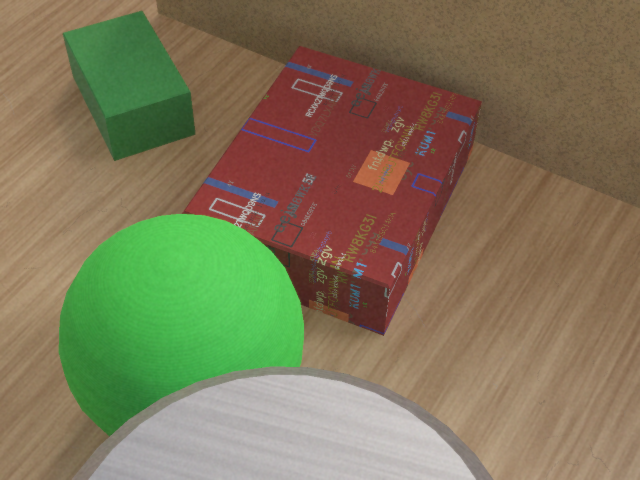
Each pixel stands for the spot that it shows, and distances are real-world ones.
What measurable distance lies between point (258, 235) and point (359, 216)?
3.1 centimetres

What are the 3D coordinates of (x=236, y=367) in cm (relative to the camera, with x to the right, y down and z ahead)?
(-2.0, 3.0, 23.0)

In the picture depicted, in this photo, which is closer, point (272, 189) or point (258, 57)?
point (272, 189)

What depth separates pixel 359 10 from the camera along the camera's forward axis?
1.093ft

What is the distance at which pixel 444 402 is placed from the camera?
28.2cm

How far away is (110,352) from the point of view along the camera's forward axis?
22.8 centimetres

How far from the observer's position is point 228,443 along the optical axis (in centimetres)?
15.2

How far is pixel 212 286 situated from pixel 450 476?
0.096m

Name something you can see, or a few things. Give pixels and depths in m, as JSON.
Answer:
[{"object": "block", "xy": [130, 84], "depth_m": 0.332}]

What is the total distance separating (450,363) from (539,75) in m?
0.098

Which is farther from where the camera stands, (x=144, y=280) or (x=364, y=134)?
(x=364, y=134)

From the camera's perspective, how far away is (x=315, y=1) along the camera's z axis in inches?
13.42

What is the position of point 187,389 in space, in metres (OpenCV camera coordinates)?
(-0.022, 0.025, 0.161)

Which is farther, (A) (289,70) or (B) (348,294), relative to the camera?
(A) (289,70)

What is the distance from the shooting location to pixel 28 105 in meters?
0.356

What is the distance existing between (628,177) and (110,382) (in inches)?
7.33

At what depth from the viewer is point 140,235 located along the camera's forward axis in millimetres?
241

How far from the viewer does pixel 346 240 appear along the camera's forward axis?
0.936 ft
